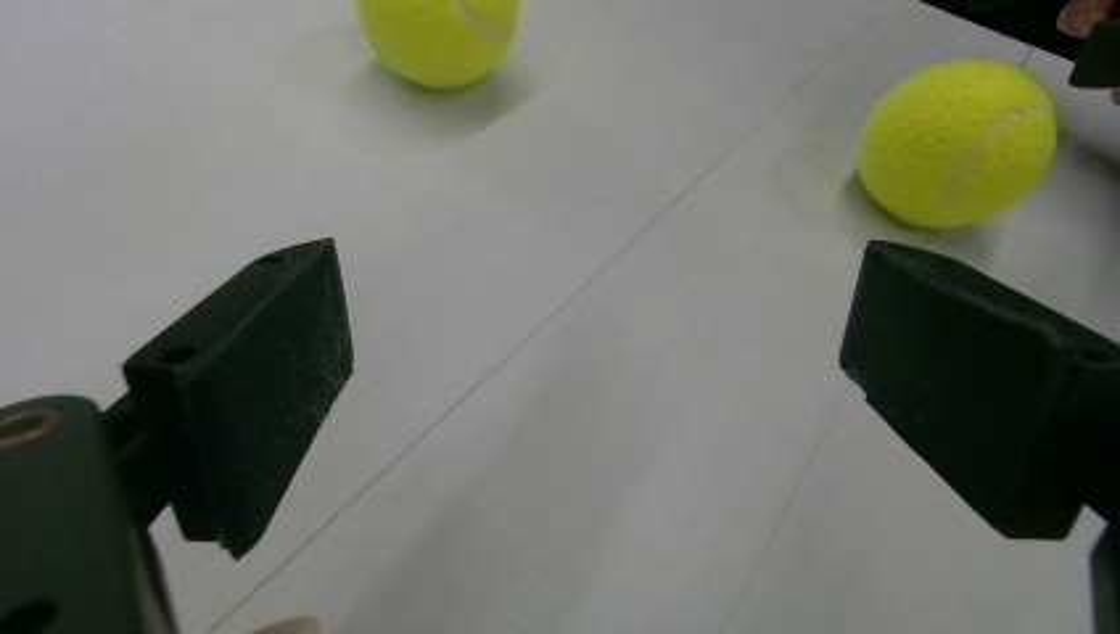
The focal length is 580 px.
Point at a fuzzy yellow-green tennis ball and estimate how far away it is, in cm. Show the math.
Pixel: (957, 141)
Edges: (957, 59), (957, 225)
Size in the image = 225 - 59 = 166 px
Real size ≈ 6.4 cm
Depth = focal length * real size / size in the image = 580 * 6.4 / 166 = 22.4 cm
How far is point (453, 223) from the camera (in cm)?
20.9
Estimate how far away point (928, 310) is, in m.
0.06
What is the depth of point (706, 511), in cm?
16.1
